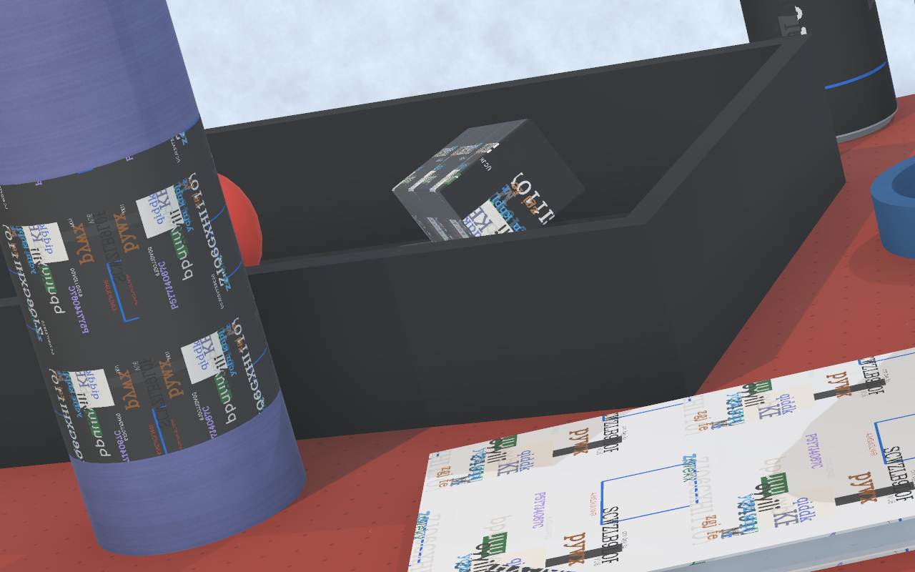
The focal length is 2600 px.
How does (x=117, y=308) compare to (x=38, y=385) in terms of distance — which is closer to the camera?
(x=117, y=308)

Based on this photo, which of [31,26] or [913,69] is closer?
[31,26]

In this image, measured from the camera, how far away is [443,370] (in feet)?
3.460

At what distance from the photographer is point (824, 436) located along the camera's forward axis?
91.9 cm

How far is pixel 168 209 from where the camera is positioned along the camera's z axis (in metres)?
0.976

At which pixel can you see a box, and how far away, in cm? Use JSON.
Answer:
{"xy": [490, 184], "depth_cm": 108.1}

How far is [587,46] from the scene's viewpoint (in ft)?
13.118

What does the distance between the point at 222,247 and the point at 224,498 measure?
97 millimetres

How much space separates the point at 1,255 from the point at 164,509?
0.284 metres

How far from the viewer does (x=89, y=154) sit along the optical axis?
960mm

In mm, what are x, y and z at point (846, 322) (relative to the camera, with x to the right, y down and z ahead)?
(158, 15, 1059)

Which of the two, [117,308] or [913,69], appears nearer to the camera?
[117,308]

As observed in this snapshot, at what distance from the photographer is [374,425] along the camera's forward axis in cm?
107.7

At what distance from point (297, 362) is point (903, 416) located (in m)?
0.277

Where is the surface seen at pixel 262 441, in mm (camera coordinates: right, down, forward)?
(-76, 61, 1013)

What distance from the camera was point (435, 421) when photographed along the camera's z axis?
3.494ft

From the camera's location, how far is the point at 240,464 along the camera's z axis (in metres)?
1.006

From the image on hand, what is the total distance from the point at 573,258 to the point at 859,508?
0.201m
